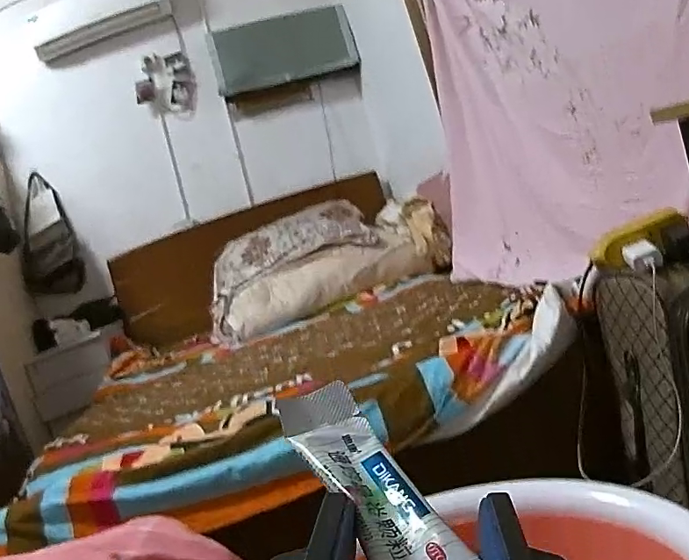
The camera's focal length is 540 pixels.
Which is closer: point <79, 349>, point <277, 178>? Answer: point <79, 349>
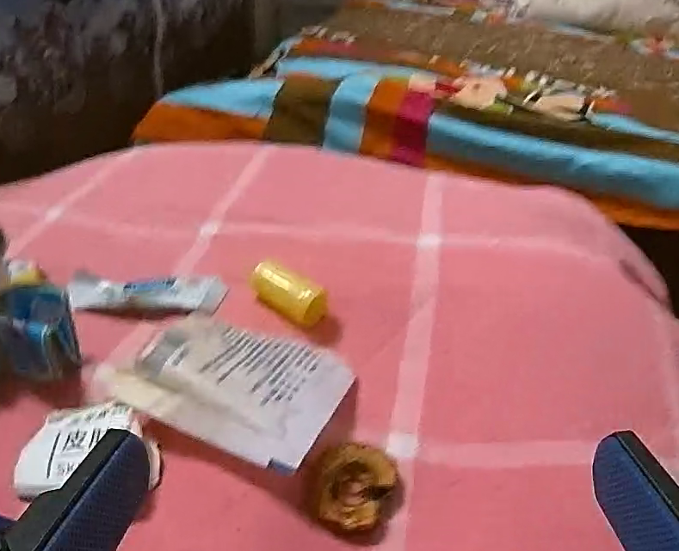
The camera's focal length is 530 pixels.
Which is closer: point <8, 431>, point <355, 268>? Answer: point <8, 431>
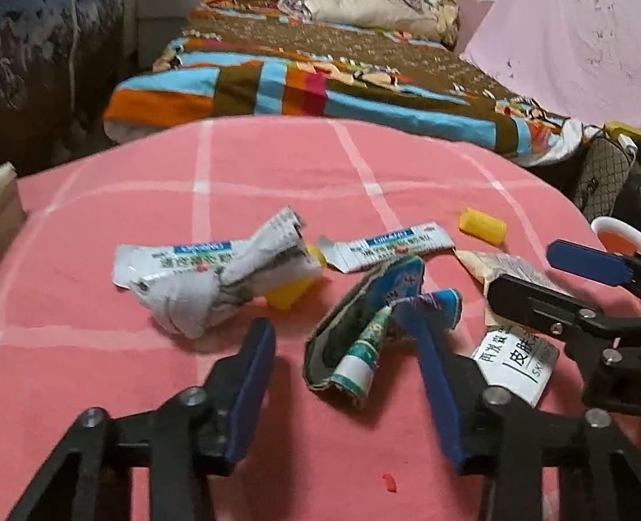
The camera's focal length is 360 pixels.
Which is closer: point <245, 133>, point <367, 499>? Answer: point <367, 499>
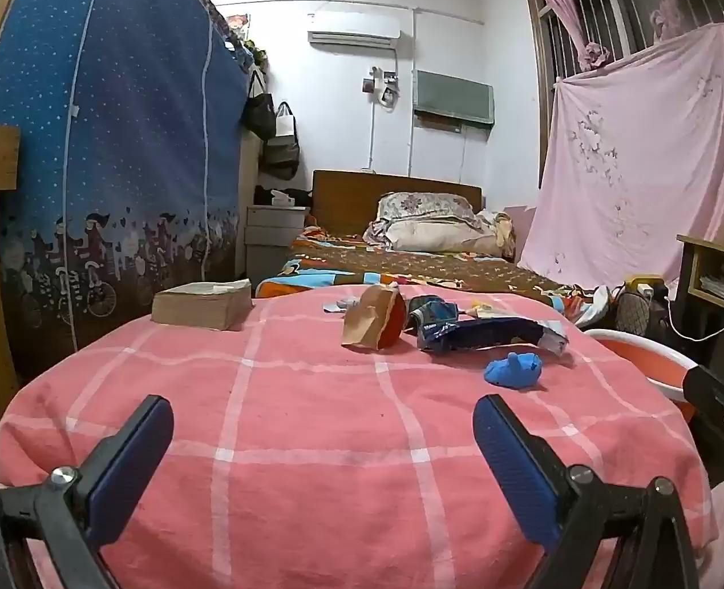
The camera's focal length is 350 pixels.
Which is closer: point <351, 188>, point <541, 227>? Answer: point <541, 227>
